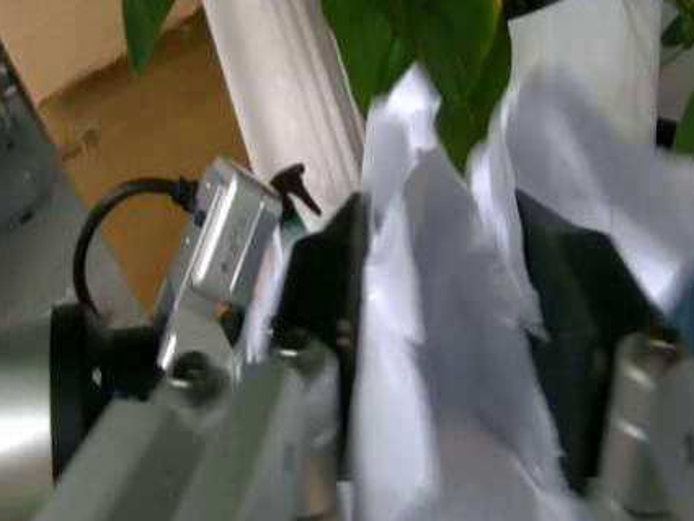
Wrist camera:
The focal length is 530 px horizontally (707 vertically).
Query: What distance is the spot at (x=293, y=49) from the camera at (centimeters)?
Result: 82.5 centimeters, roughly.
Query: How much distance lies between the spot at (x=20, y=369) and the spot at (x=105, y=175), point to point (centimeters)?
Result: I'd say 79.7 centimeters.
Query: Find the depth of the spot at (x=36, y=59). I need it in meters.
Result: I'd say 0.812 meters.
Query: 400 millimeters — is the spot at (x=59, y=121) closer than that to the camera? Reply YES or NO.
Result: NO
